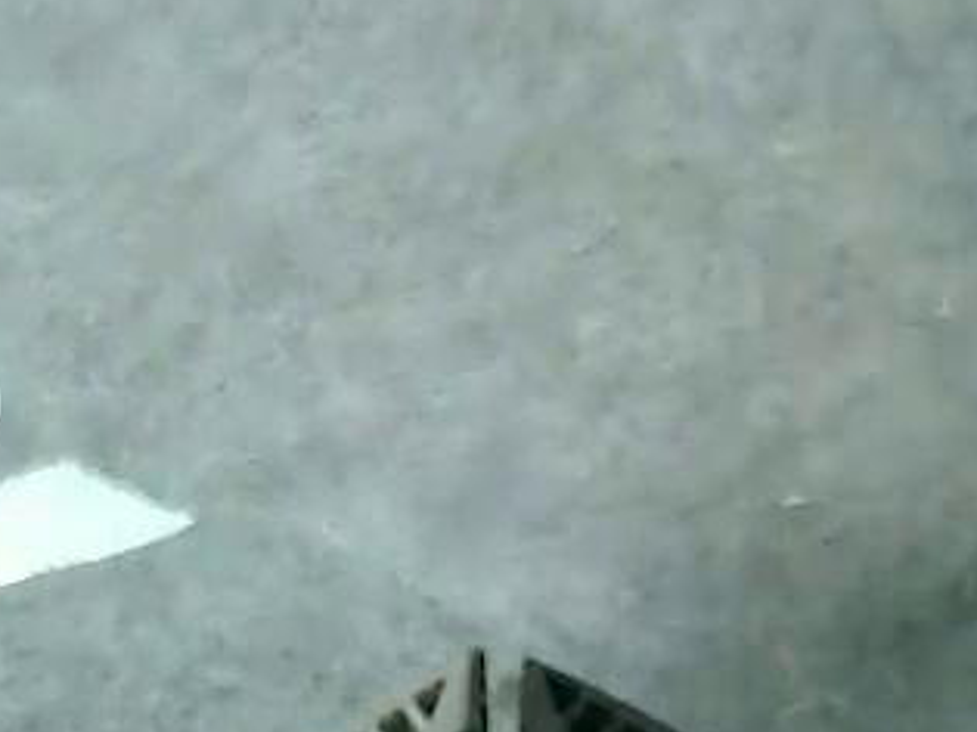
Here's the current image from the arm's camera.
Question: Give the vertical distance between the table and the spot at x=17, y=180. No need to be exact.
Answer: Approx. 0 cm.

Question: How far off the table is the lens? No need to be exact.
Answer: Approx. 19 cm.

